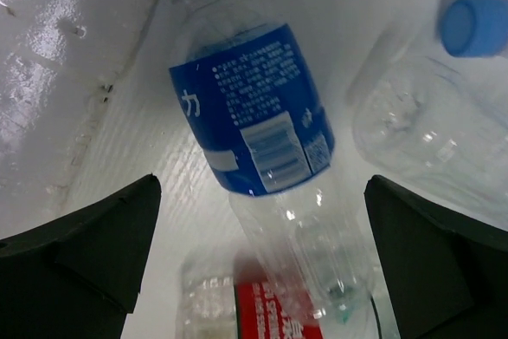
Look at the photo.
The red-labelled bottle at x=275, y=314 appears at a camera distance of 8.3 inches.
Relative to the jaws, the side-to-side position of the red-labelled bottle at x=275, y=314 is 0.3 inches to the right.
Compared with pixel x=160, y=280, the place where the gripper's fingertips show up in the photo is higher.
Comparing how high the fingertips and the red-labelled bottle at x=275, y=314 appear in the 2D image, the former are higher.
